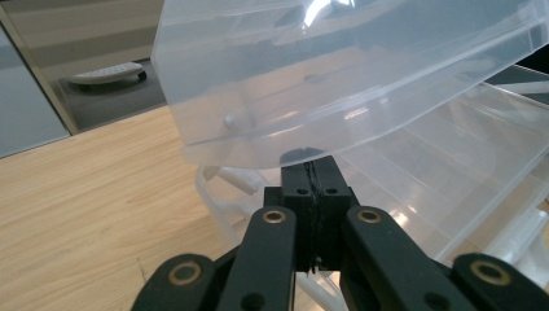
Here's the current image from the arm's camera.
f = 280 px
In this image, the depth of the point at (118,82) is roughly 69.5 in.
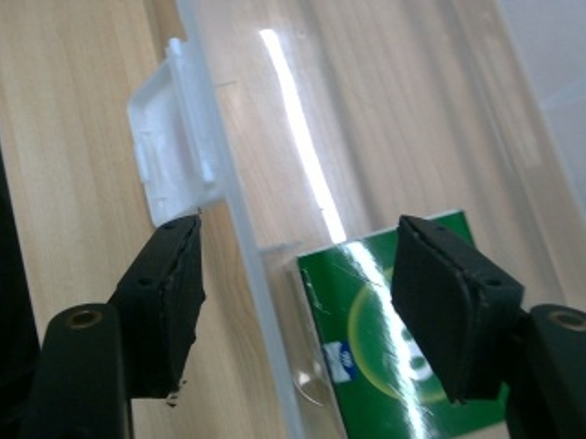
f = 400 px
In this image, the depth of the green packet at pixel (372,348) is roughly 6.4 in.
